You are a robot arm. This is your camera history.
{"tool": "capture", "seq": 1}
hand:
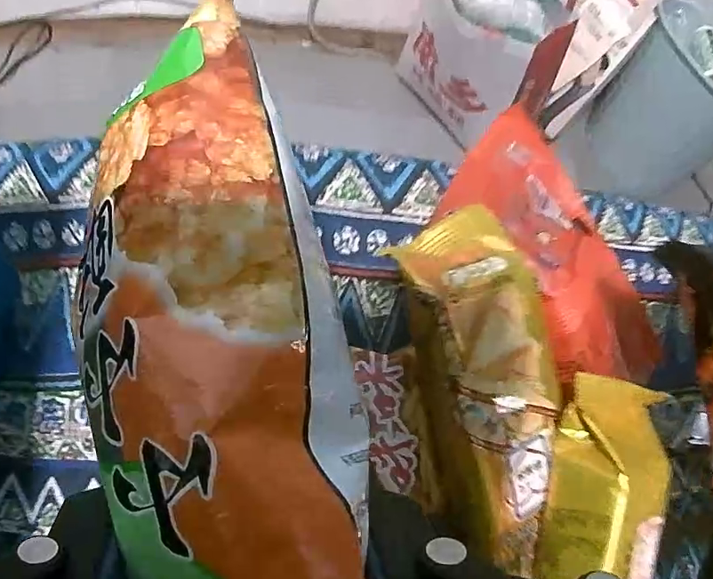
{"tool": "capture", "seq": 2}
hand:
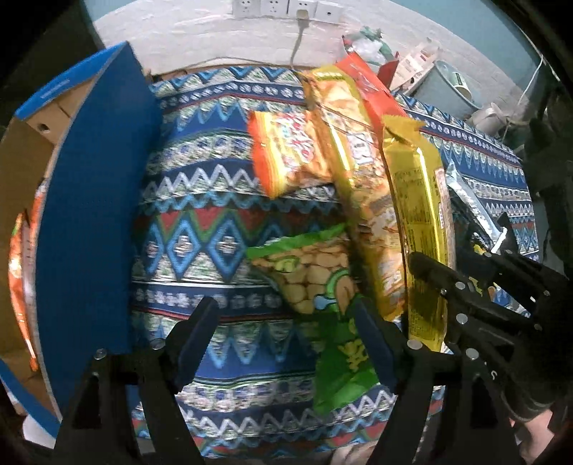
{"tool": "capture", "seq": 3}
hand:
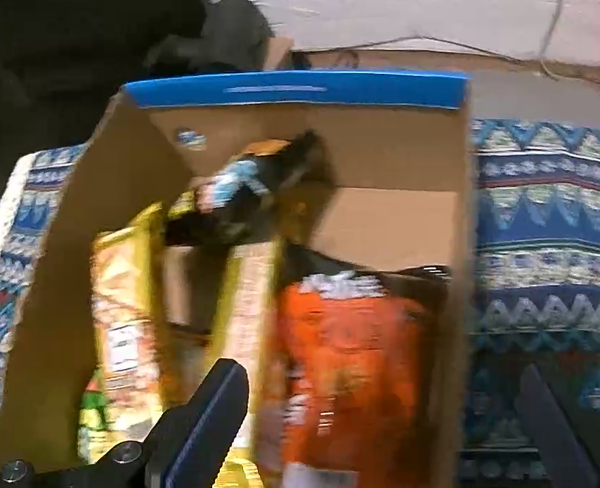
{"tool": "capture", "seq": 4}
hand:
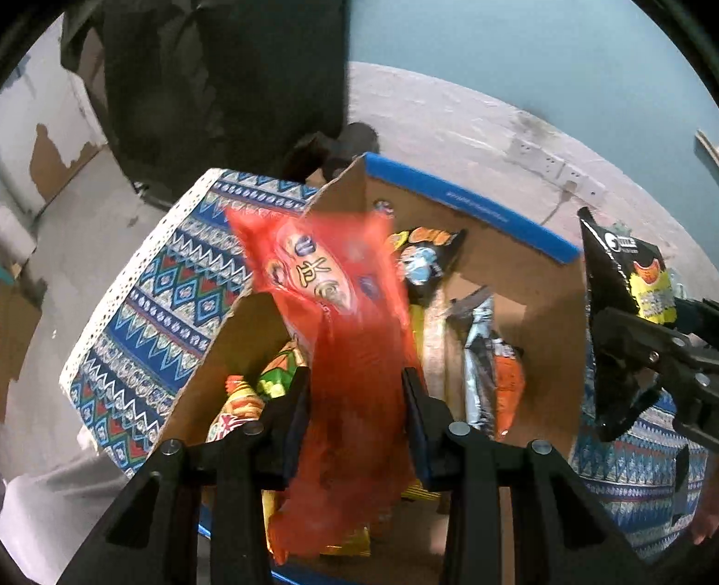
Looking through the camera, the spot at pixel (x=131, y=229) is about 0.84 metres away.
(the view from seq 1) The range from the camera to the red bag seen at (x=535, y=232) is 0.22 metres.
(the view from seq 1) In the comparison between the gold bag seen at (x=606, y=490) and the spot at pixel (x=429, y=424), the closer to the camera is the gold bag seen at (x=606, y=490).
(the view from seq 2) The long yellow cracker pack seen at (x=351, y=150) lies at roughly 0.14 metres from the camera.
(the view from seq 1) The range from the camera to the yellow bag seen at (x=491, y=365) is 0.16 metres.
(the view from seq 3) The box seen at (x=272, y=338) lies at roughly 0.22 metres from the camera.
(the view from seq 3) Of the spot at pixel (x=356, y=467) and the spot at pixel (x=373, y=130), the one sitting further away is the spot at pixel (x=373, y=130).
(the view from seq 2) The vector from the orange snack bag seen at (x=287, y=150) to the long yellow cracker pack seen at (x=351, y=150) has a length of 0.05 metres.
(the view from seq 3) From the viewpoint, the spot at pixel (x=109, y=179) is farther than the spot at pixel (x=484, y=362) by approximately 0.04 metres.
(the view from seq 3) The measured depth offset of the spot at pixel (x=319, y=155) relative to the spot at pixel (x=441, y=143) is 0.04 metres.
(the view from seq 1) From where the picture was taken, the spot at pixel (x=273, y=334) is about 0.08 metres away.
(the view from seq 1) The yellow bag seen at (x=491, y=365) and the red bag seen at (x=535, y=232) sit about 0.09 metres from each other.
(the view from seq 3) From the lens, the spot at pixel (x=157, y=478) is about 0.07 metres away.
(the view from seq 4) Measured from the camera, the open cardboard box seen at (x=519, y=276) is 0.27 metres away.
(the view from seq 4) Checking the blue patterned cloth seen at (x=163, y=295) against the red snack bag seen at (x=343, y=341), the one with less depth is the red snack bag.
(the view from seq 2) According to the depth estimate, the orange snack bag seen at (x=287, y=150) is 0.16 metres from the camera.
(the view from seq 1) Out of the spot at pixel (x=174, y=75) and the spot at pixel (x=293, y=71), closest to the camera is the spot at pixel (x=174, y=75).
